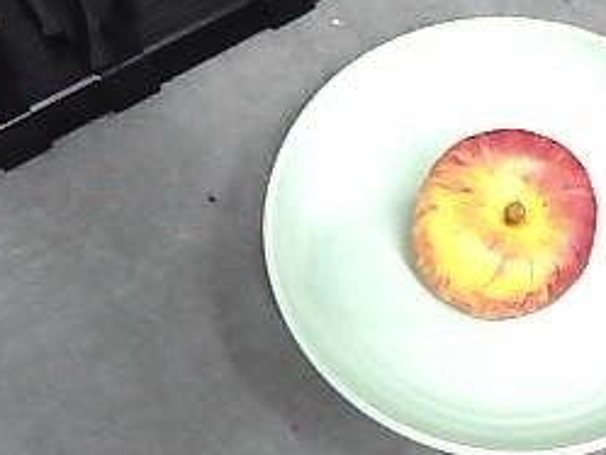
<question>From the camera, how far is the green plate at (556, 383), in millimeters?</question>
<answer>The estimated depth of the green plate at (556, 383) from the camera is 439 millimeters.</answer>
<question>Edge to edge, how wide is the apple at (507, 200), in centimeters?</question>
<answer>To grasp the apple at (507, 200), the gripper must open about 6.8 centimeters.</answer>
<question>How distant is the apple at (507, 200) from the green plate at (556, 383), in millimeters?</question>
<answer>The distance of the green plate at (556, 383) from the apple at (507, 200) is about 82 millimeters.</answer>
